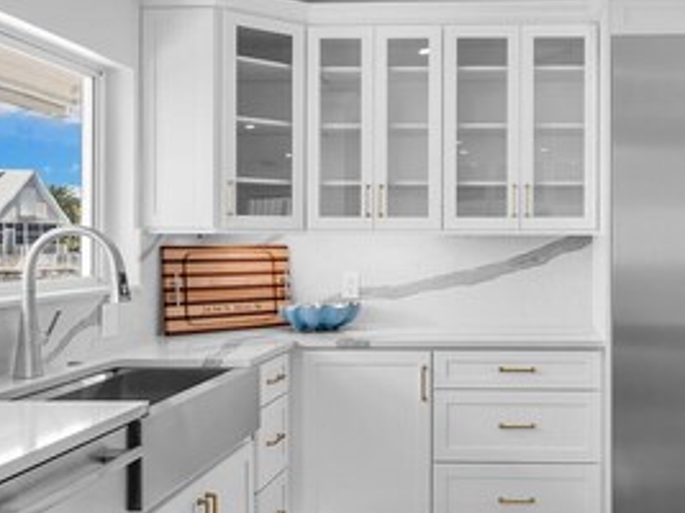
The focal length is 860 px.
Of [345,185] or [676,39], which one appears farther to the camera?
[345,185]

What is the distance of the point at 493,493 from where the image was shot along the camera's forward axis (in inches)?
132

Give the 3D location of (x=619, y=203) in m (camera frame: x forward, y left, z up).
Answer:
(3.14, -1.05, 0.20)

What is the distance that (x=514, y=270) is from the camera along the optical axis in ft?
12.9

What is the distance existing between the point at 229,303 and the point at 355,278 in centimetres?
57

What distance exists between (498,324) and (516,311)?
0.11 meters

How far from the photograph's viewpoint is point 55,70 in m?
3.36

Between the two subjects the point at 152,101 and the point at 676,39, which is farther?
the point at 152,101

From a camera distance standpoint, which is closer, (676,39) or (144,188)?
(676,39)

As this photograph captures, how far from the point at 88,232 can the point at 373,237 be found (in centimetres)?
165

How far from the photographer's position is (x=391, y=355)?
11.1 feet

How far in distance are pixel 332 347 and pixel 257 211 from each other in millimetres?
686

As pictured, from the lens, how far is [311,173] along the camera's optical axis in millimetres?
3746

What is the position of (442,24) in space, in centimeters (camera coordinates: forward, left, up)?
(361, -43, 98)

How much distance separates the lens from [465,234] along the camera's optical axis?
3726 mm

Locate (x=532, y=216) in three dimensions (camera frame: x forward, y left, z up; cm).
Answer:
(357, -81, 17)

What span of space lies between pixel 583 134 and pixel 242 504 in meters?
1.96

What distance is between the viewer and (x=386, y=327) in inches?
159

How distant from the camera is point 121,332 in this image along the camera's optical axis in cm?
357

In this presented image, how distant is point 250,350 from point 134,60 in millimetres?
1284

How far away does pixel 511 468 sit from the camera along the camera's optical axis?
10.9ft
